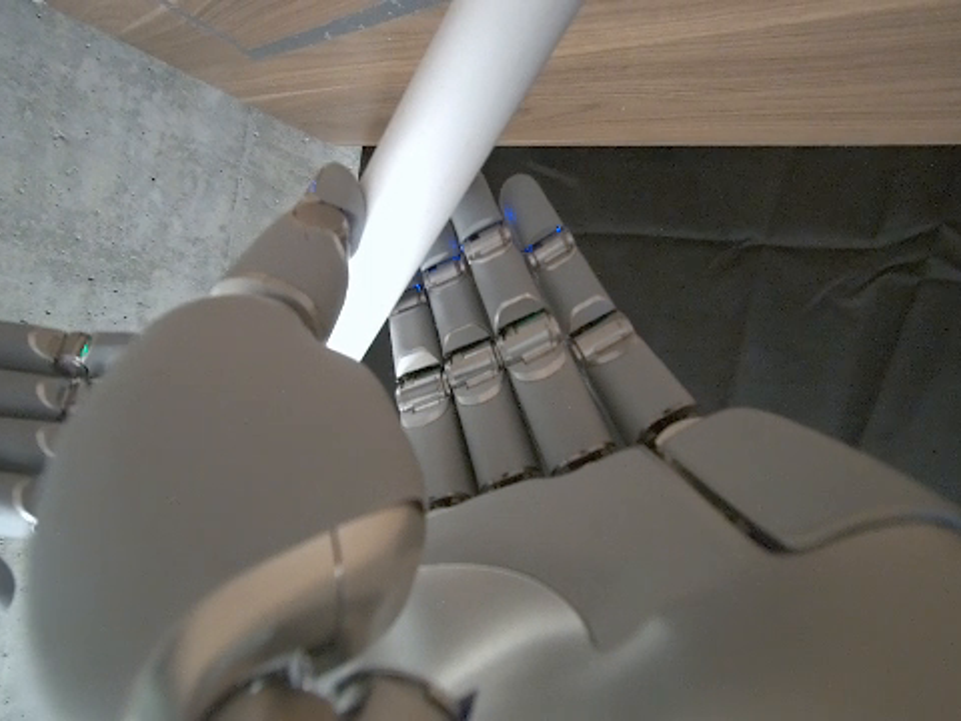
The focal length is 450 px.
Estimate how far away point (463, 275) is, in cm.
12.8
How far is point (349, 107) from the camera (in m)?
0.61
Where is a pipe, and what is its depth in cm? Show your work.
Location: (429, 139)
Edge pixels: (385, 131), (469, 183)
Size in pixels = √((469 − 385)² + (183 − 131)²) = 99 px
Actual size ≈ 2.3 cm
Distance = focal length × actual size ÷ size in pixels = 450 × 2.3 ÷ 99 = 10.5 cm
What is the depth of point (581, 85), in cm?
38.9
